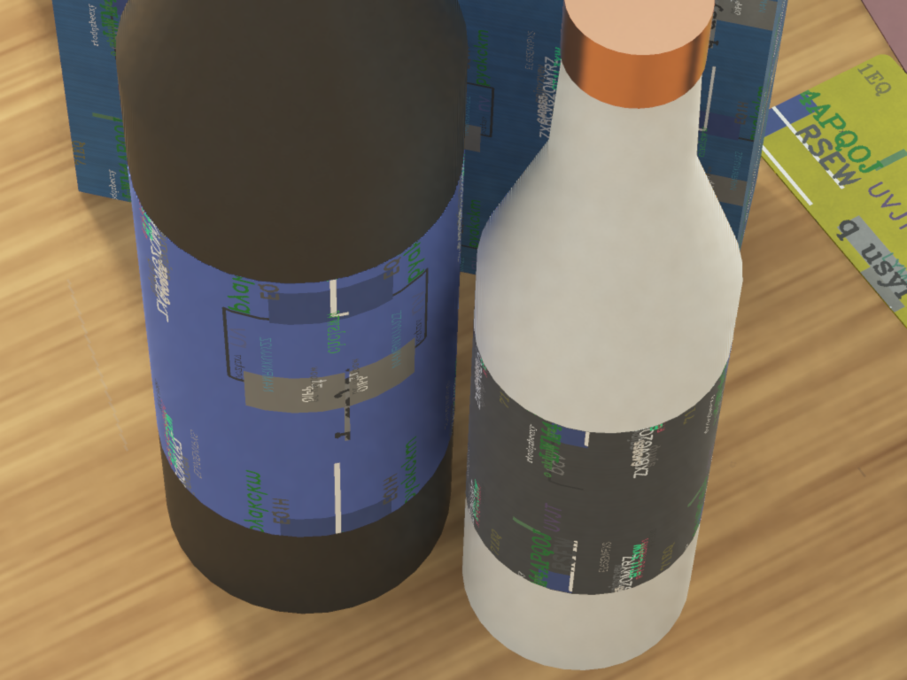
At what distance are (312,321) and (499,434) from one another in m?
0.058

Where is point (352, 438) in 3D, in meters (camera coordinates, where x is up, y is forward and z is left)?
(-0.023, 0.715, 0.024)

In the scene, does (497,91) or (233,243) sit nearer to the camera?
(233,243)

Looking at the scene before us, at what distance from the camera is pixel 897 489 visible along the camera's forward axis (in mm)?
807

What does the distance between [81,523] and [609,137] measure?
0.241m

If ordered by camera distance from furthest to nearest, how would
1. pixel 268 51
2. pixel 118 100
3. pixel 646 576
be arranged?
1. pixel 118 100
2. pixel 646 576
3. pixel 268 51

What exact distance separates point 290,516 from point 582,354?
11.5cm

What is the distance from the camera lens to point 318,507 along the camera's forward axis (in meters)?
0.738

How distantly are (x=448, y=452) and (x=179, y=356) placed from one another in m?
0.096

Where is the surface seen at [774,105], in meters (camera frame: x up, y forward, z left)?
(0.068, 0.879, -0.094)

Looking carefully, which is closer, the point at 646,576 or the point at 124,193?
the point at 646,576

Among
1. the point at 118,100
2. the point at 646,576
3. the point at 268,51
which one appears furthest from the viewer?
the point at 118,100

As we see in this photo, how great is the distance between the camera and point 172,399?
28.58 inches

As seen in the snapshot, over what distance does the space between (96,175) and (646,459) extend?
225mm

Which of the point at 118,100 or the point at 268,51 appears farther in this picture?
the point at 118,100

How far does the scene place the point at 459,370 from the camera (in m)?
0.826

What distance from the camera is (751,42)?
2.406 feet

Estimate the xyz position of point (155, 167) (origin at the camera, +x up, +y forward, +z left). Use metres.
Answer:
(0.037, 0.645, 0.064)

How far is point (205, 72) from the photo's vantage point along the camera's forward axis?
61.9cm

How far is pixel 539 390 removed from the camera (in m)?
0.673

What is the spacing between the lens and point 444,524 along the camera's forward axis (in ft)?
2.615

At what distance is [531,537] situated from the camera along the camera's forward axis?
2.383ft

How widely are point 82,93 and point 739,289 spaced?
0.740 feet
